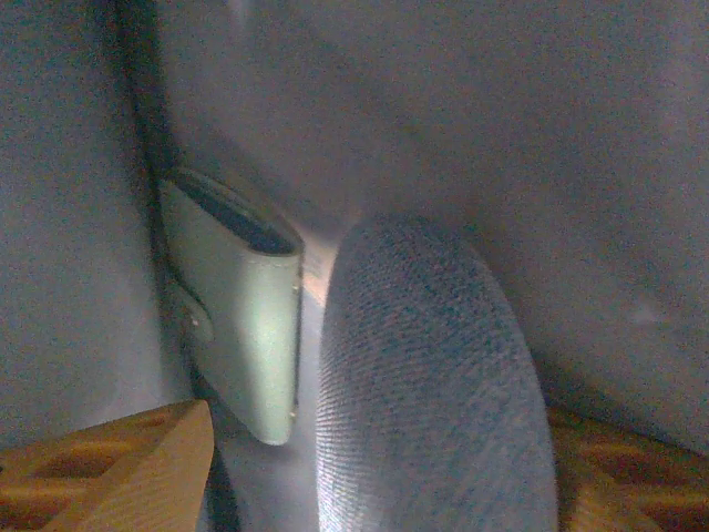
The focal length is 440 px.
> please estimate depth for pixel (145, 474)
0.067m
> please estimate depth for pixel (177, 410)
0.084m
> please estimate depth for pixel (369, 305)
0.070m
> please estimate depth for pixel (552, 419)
0.081m
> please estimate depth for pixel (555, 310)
0.075m
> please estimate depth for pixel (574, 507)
0.063m
